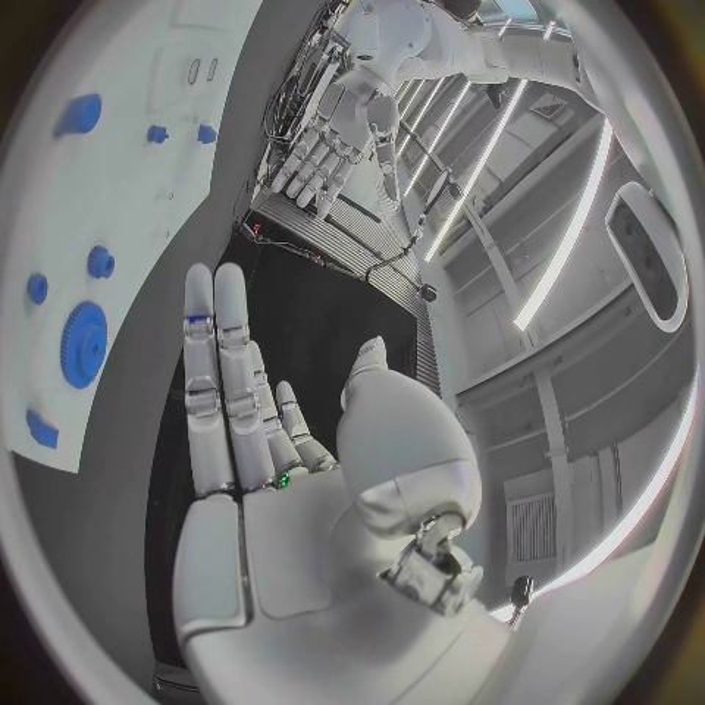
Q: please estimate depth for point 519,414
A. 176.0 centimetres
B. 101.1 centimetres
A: A
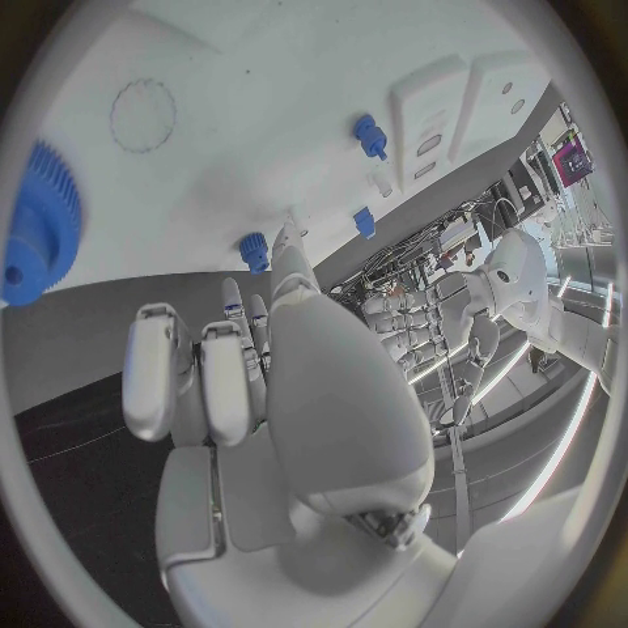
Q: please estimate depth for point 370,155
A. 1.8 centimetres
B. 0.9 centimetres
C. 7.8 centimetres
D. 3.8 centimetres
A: C
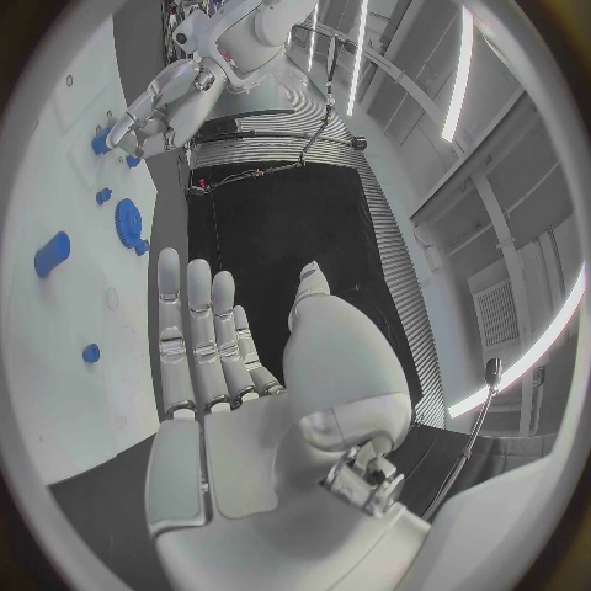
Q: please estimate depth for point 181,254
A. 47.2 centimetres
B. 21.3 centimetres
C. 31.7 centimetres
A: A
